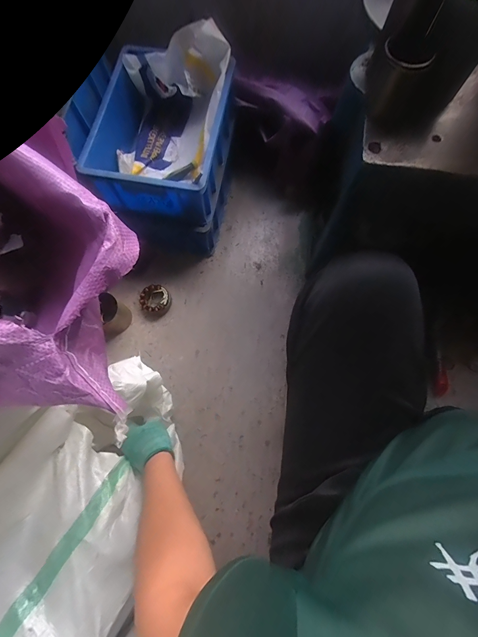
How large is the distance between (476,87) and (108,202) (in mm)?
790

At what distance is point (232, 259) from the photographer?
0.924 m

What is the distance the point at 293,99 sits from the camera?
0.809 m

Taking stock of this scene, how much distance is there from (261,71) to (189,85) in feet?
1.971

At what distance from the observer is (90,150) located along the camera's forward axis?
685mm

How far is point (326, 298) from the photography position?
403mm

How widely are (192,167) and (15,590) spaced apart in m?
0.894

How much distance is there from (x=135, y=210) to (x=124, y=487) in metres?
0.649

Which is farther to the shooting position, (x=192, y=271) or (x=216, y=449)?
(x=192, y=271)

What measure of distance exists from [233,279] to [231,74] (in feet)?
1.710

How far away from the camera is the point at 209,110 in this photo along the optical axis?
760 millimetres

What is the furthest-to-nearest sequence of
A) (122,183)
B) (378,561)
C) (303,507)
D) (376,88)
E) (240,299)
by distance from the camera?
(240,299) > (122,183) > (376,88) > (303,507) > (378,561)

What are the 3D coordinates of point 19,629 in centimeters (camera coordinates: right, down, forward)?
(-31.5, 44.6, 42.5)

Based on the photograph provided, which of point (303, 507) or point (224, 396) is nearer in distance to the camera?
point (303, 507)

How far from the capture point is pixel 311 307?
41.7cm

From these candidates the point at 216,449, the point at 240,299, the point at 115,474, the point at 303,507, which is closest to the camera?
the point at 303,507

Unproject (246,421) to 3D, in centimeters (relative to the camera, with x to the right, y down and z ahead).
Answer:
(2.0, 27.7, 79.3)

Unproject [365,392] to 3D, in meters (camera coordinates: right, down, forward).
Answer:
(0.165, 0.097, 0.388)

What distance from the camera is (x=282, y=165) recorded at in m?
0.900

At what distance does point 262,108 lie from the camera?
0.820m

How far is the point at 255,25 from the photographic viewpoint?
1.053 metres

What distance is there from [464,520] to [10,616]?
2.004 ft

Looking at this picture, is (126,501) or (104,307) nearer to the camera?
(126,501)
